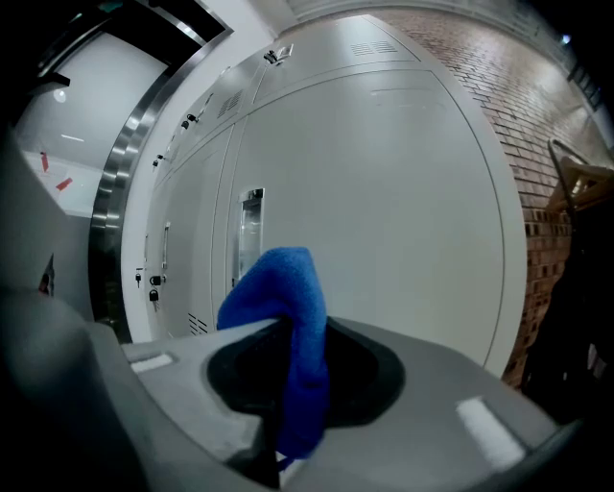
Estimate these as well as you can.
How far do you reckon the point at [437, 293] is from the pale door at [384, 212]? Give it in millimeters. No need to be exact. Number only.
72
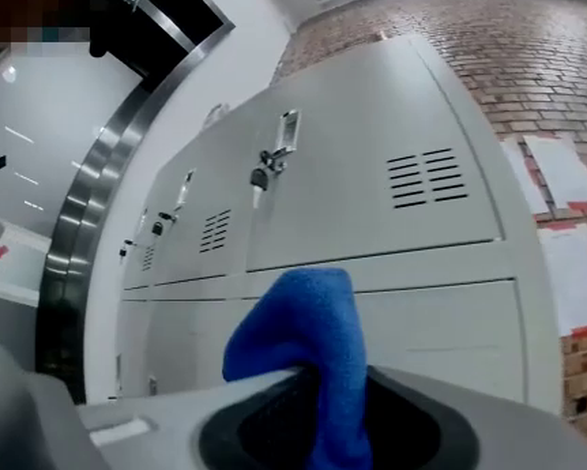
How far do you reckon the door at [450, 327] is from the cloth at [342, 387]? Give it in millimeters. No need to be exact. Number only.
93
